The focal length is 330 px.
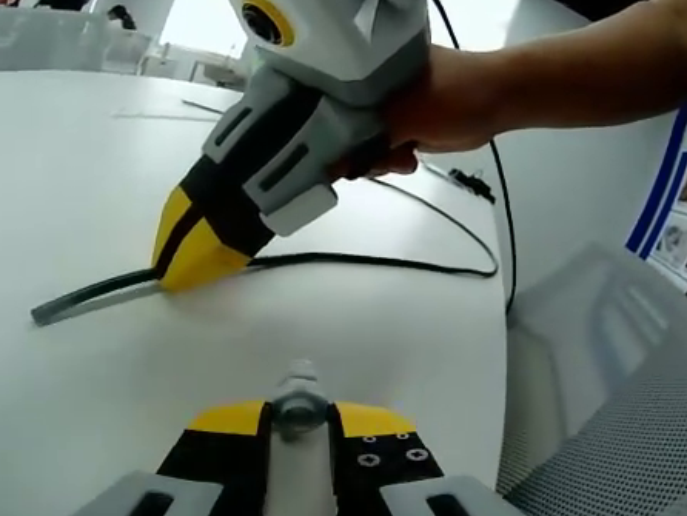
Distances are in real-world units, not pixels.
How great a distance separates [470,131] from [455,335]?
17.1 centimetres

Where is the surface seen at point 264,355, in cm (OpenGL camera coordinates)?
(-3.9, -4.9, -15.4)

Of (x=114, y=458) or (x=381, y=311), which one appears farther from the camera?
(x=381, y=311)

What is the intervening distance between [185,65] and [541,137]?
12.336 ft

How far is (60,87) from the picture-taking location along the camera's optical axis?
1.356 ft

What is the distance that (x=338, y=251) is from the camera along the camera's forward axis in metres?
0.293

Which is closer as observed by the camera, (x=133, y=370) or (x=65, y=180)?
(x=133, y=370)

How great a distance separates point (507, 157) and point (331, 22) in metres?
2.470

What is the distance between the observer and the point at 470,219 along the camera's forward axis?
2.696 ft

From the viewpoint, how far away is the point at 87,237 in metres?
0.154

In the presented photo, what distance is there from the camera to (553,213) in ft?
6.836

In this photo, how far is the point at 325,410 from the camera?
0.389ft

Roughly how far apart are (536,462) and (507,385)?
99 millimetres

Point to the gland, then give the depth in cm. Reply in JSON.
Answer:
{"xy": [296, 396], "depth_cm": 11.9}

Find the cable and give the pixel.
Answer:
[416,264]

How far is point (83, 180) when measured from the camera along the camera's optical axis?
0.200 meters

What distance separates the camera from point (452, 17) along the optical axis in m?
2.050

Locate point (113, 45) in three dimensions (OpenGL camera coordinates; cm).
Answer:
(-189.0, 185.9, -181.7)

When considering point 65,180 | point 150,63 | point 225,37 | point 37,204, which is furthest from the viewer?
point 225,37
